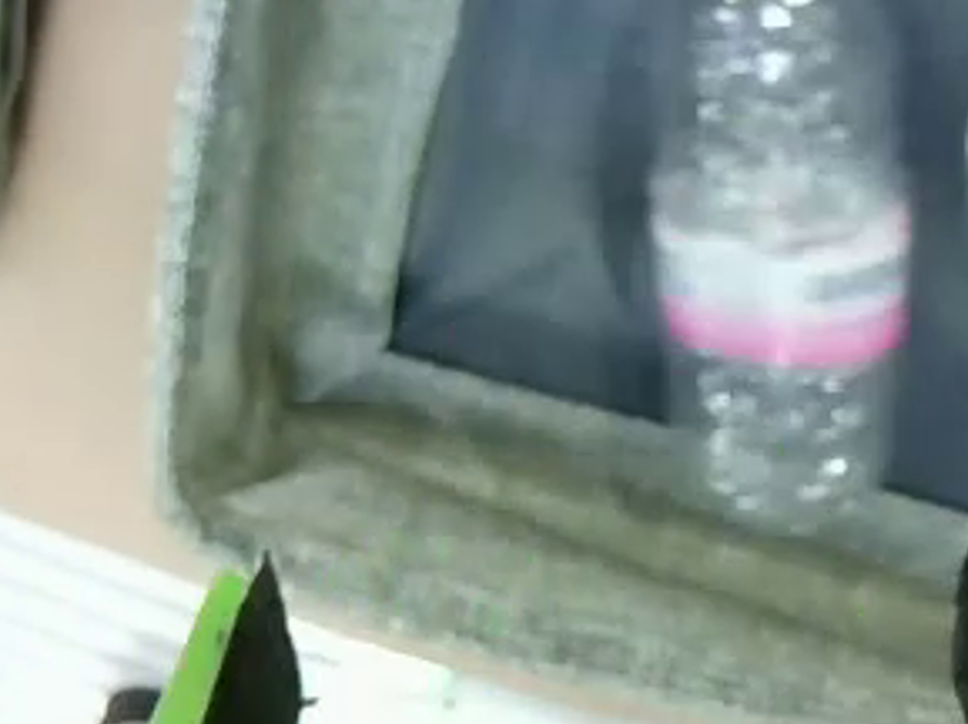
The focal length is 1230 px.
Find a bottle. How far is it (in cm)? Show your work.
Pixel: (782, 222)
Edges: (654, 175), (902, 175)
Apparent size = 902 − 654 = 248 px
Actual size ≈ 5.5 cm
Distance from the camera = focal length × actual size ÷ apparent size = 1230 × 5.5 ÷ 248 = 27.3 cm
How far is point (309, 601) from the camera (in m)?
0.29
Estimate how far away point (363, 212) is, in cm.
31.6
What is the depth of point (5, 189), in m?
0.34
